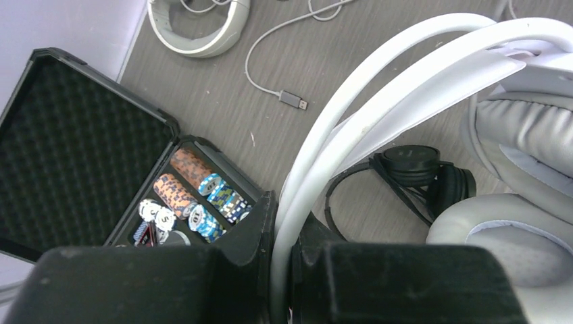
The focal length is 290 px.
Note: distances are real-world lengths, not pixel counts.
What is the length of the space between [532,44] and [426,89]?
1.95 inches

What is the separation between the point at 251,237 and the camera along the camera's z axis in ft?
0.280

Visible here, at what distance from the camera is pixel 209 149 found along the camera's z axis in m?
0.454

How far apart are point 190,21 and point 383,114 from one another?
542mm

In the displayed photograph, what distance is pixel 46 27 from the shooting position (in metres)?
0.470

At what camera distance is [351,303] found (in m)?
0.030

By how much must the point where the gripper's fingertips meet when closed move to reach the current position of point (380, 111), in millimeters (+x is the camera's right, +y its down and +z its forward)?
(30, -33, -64)

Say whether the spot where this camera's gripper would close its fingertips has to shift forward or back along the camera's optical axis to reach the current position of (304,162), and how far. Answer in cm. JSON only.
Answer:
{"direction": "back", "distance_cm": 4.9}

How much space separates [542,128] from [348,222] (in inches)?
11.76

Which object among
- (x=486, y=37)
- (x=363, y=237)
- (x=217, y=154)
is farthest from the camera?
(x=217, y=154)

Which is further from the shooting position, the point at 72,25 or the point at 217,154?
the point at 72,25

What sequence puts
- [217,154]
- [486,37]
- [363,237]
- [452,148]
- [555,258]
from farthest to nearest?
1. [217,154]
2. [363,237]
3. [452,148]
4. [555,258]
5. [486,37]

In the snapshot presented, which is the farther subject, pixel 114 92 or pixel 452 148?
pixel 114 92

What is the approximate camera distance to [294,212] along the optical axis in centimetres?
9.0

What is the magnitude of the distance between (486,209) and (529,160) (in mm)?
60

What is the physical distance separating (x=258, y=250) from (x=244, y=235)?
14mm

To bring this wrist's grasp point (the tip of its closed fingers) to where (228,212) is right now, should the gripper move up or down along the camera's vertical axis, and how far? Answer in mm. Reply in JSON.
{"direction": "down", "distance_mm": 50}

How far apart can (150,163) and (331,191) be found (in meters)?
0.295

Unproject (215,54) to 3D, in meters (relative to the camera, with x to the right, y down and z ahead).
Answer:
(-0.118, -0.184, 0.490)

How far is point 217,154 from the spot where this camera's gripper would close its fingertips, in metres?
0.333

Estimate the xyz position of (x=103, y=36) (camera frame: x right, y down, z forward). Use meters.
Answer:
(-0.348, -0.243, 0.550)

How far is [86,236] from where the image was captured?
0.502 meters

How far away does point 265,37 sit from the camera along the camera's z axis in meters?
0.475

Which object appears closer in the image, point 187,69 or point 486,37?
point 486,37

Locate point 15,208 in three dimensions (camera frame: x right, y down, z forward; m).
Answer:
(-0.436, 0.071, 0.464)

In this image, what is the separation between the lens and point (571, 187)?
14.7 centimetres

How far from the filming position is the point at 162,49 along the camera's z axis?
1.806 ft
